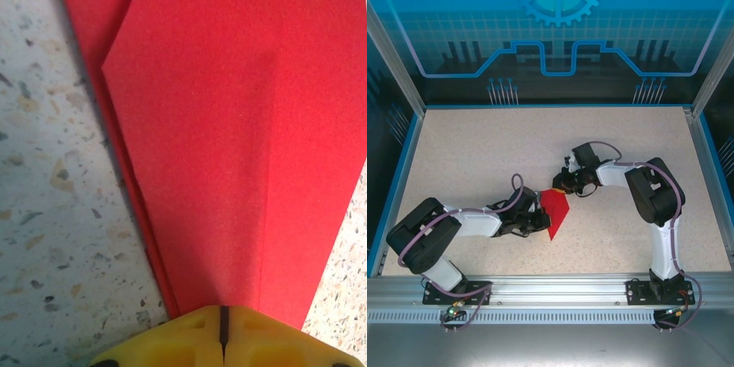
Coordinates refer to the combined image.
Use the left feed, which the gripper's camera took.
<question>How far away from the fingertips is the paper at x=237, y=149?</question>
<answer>about 48 millimetres</answer>
